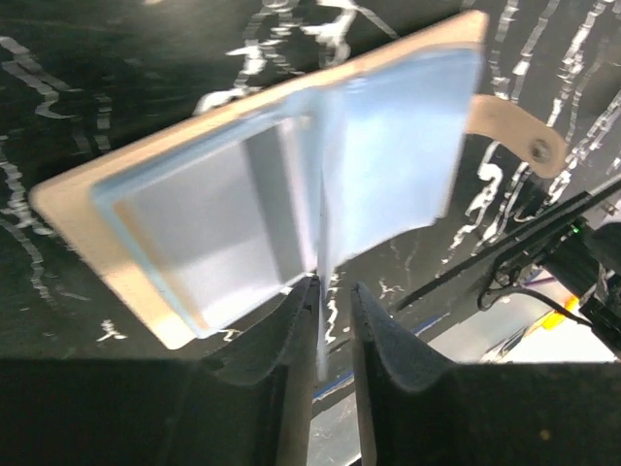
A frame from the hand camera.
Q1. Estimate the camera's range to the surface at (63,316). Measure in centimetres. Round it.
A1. 15 centimetres or so.

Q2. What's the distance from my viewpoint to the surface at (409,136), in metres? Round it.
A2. 0.16 metres.

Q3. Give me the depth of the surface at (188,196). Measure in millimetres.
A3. It's about 131 millimetres away.

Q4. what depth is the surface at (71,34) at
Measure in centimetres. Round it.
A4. 10 centimetres.

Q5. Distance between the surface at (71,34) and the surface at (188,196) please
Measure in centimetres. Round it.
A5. I get 5 centimetres.

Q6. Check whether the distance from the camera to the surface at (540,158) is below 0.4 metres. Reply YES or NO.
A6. YES.

